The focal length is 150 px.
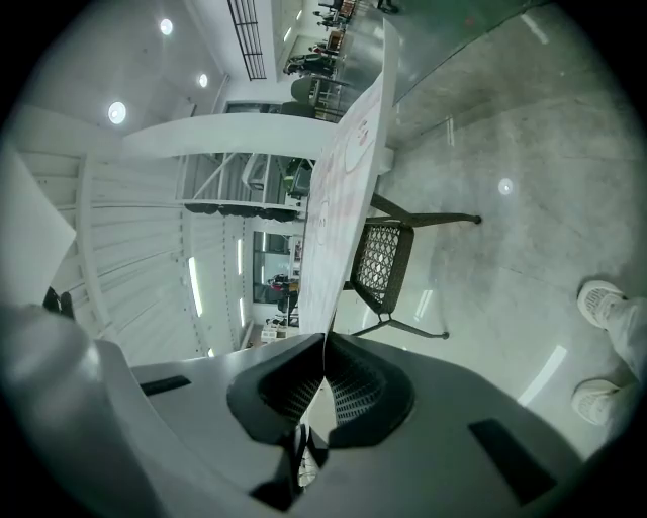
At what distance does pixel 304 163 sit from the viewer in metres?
1.11

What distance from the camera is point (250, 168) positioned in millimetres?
1069

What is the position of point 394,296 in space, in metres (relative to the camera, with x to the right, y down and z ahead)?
(0.276, 0.148, 0.555)

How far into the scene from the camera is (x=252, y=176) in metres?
1.10

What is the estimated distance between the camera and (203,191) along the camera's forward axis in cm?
103.3

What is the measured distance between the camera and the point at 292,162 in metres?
1.14

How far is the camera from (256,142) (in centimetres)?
87.9

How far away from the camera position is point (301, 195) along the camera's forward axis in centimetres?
126.5

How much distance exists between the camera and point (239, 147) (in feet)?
2.97

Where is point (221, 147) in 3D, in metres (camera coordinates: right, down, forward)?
(-0.770, -0.845, 0.875)
